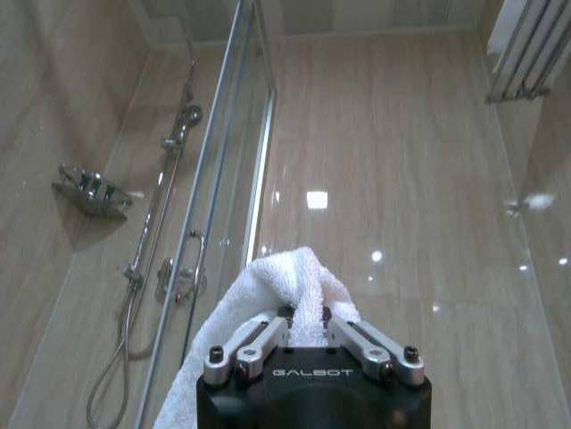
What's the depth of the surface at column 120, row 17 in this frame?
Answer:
1667 mm
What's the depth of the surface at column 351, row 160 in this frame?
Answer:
1409 mm
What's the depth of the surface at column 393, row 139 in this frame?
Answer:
1422 mm
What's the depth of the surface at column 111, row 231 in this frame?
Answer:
1415 mm
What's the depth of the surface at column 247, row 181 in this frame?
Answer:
1289 mm
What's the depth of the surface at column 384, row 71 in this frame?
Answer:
1582 mm
